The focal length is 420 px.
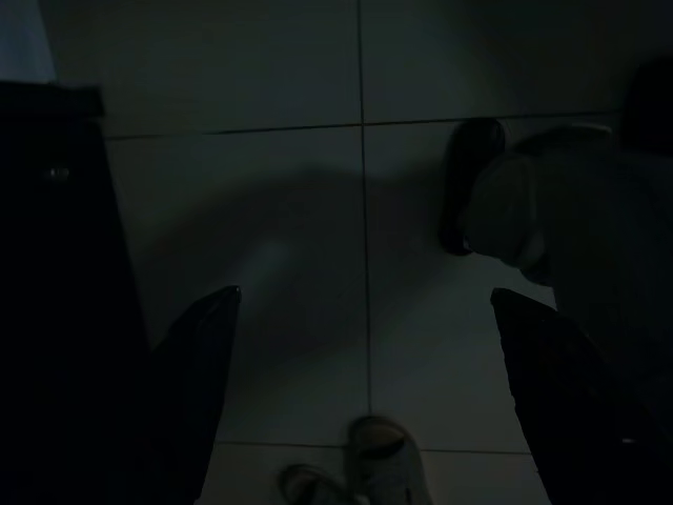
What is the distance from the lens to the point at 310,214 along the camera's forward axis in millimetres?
624

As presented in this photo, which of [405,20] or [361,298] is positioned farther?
[361,298]

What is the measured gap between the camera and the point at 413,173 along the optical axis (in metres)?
0.59

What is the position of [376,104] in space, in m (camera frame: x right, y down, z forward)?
(0.054, -0.199, 0.565)

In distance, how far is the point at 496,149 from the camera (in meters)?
0.54

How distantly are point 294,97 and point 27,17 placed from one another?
0.35 m

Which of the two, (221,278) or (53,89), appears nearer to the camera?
(53,89)

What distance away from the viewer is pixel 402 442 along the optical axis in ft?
2.38

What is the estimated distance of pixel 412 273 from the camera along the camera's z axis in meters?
0.64

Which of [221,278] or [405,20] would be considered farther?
[221,278]

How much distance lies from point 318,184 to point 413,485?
1.746 ft

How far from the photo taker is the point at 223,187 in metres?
0.62

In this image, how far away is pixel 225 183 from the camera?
2.039 feet

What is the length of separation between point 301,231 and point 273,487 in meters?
0.53

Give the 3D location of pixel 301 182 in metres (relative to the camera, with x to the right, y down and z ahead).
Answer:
(-0.051, -0.102, 0.609)

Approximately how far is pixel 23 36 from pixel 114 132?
0.15m

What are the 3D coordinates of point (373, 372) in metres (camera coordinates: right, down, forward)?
(0.063, 0.202, 0.709)

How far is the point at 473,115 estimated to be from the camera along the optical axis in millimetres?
557

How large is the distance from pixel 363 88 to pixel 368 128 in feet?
0.17

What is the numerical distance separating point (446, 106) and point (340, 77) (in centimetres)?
14.6

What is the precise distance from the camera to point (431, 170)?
23.07 inches
